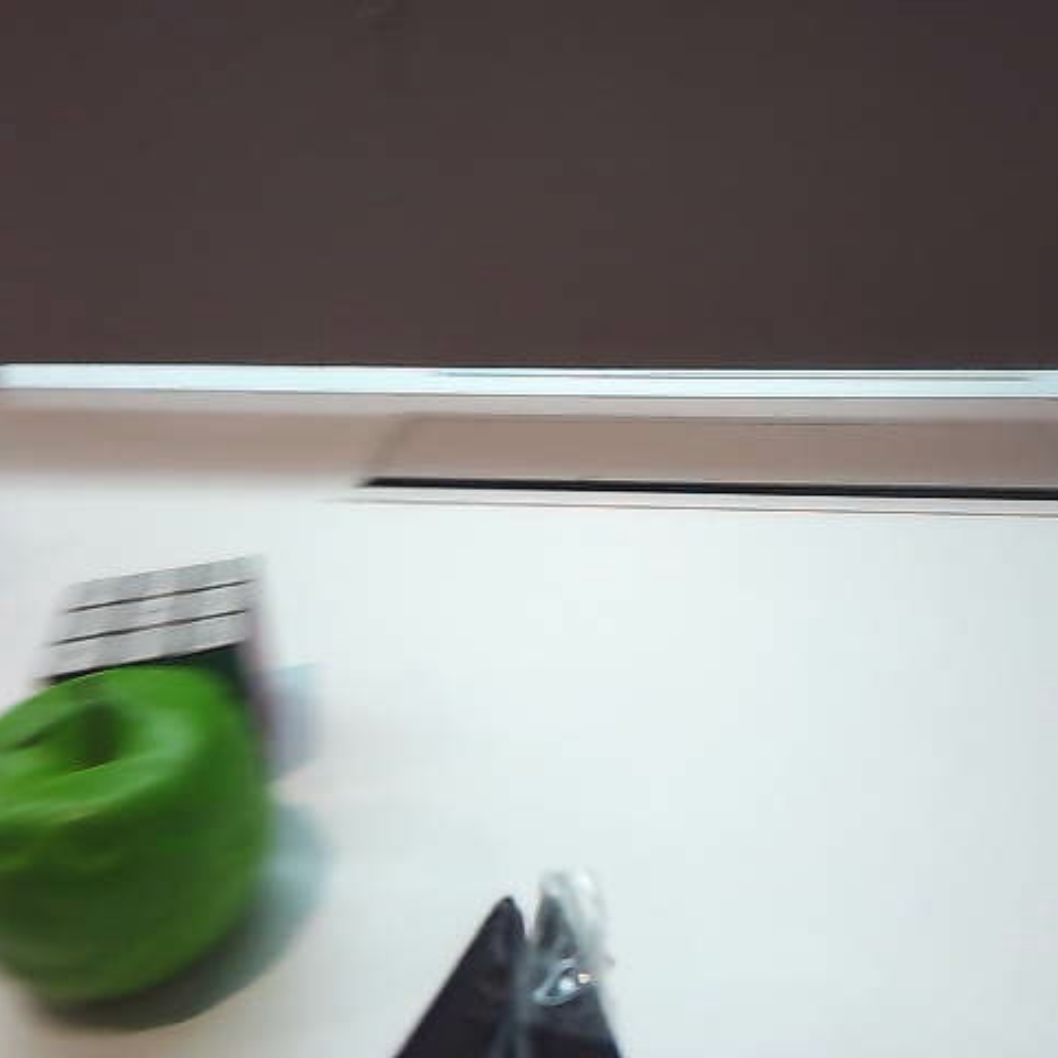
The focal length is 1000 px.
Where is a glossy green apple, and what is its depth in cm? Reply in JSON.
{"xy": [102, 836], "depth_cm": 23.2}
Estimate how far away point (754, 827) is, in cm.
30.9
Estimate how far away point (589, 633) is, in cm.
40.4
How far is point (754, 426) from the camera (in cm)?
58.1
